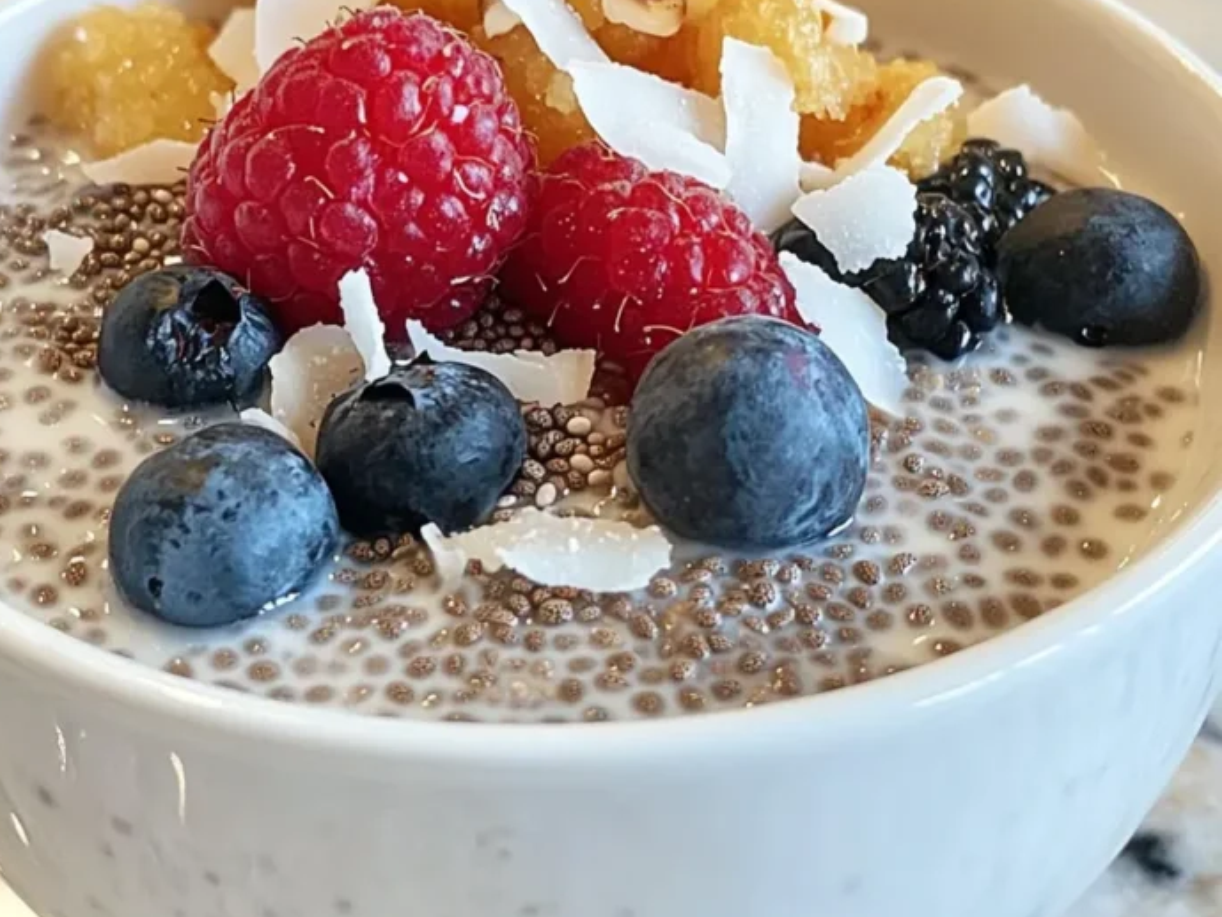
> Can you estimate how far the red raspberry at (368, 174) is from the blueberry at (749, 437)?
A) 3.9 cm
B) 6.9 cm
C) 12.1 cm
D) 21.3 cm
A) 3.9 cm
> how far away is the blueberry at (749, 437) from the camera in this shot
A) 33.0 cm
B) 19.9 cm
B) 19.9 cm
> Find the real distance, not the image one, between the coconut flake at (557, 550) and the blackberry at (924, 279).
A) 3.8 cm
B) 5.8 cm
C) 1.6 cm
D) 2.5 cm
A) 3.8 cm
> So how far away from us is the red raspberry at (368, 174) in this picture?
A) 38.7 cm
B) 12.9 cm
C) 22.3 cm
D) 7.4 cm
C) 22.3 cm
> How far from the camera would you say the coconut flake at (557, 550) is?
A) 20.1 cm
B) 10.9 cm
C) 36.9 cm
A) 20.1 cm
> What depth would a depth sensor at the camera report for the blackberry at (924, 279)?
A) 13.5 cm
B) 22.2 cm
B) 22.2 cm
> does the point at (1102, 747) exceed 40 cm in distance from the camera
A) No
B) Yes
A) No
> Check: the point at (64, 371) nearer than 40 cm to camera?
A) No
B) Yes
B) Yes
